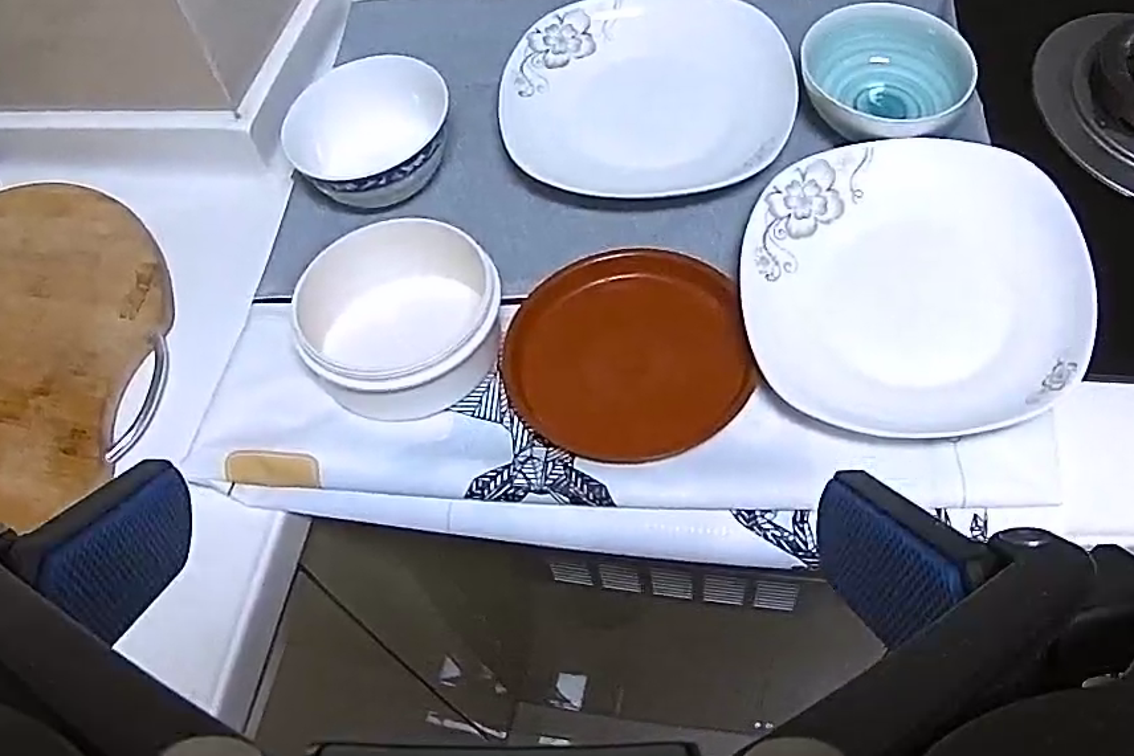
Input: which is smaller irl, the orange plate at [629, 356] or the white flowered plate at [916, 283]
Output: the orange plate
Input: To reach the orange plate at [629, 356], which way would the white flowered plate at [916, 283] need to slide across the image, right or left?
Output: left
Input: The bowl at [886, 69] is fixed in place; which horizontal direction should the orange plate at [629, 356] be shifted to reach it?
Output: right
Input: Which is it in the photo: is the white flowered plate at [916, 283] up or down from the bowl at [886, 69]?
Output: down
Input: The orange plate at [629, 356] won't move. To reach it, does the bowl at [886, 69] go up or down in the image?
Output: down
